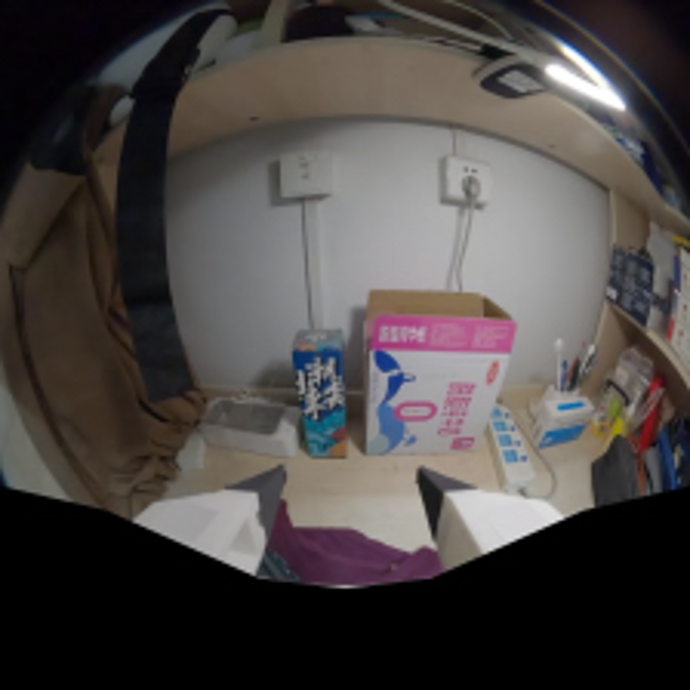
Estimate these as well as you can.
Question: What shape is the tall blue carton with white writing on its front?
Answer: A tall rectangular box

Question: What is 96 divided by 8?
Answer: 12

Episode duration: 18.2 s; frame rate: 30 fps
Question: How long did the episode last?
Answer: 18.2 s

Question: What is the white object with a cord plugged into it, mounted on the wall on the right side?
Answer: It is an electrical wall socket.

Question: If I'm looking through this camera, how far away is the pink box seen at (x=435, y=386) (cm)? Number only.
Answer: 39.1

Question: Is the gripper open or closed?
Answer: The gripper is open.

